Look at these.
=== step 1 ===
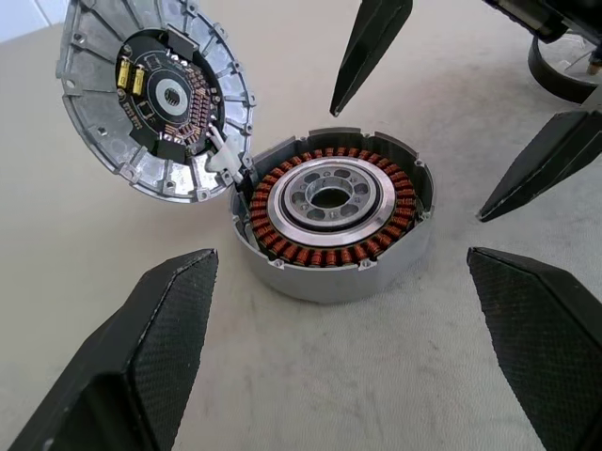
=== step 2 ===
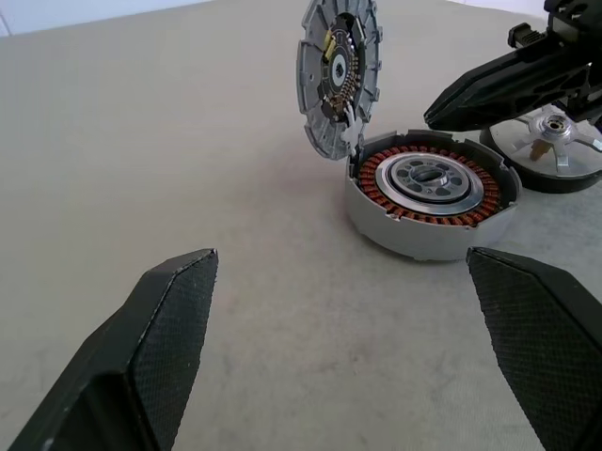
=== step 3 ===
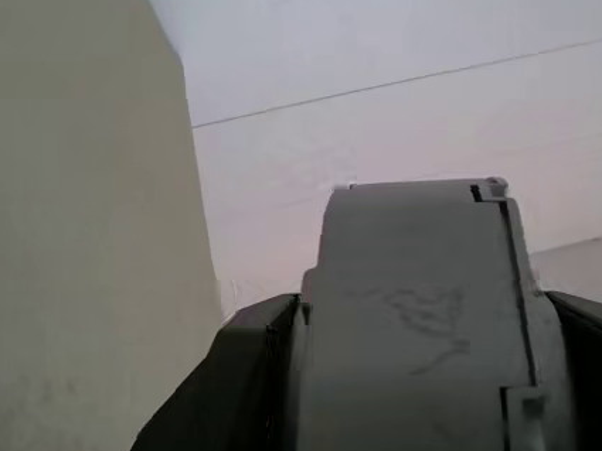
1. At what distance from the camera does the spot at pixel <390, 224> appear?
0.093 m
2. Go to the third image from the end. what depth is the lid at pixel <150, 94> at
0.118 m
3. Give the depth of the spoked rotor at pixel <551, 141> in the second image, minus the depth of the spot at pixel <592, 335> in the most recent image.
0.164 m
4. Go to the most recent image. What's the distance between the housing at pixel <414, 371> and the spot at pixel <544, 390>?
0.017 m
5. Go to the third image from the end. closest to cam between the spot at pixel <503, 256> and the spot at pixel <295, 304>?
the spot at pixel <503, 256>
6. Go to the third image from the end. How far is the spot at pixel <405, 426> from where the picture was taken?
0.101 m
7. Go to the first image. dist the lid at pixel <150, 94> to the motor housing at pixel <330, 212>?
0.072 m
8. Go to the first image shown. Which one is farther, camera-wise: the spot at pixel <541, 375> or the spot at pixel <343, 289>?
the spot at pixel <343, 289>
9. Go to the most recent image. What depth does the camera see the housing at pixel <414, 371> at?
0.071 m
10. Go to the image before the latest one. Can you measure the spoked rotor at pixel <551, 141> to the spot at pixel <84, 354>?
0.275 m
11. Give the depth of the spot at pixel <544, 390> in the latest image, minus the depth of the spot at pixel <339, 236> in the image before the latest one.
-0.144 m
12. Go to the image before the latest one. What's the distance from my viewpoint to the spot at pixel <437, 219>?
0.192 m
